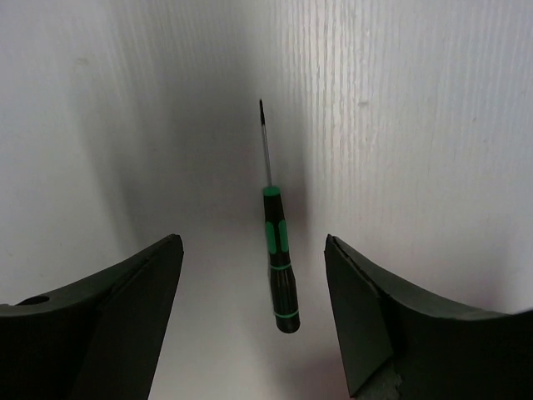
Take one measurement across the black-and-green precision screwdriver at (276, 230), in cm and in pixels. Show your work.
Actual span ≈ 14.7 cm
Endpoints: (261, 100), (288, 332)
Span in pixels = √((288 - 261)² + (332 - 100)²) = 234 px
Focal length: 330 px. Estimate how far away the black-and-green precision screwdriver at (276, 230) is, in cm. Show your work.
Depth = focal length · actual span / span in pixels = 330 · 14.7 / 234 = 20.7 cm
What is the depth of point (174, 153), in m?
0.186
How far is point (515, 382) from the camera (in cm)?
4.1
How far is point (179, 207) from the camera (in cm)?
19.9
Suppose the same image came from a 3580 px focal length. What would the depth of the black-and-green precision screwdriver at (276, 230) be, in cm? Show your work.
Depth = focal length · actual span / span in pixels = 3580 · 14.7 / 234 = 224.9 cm
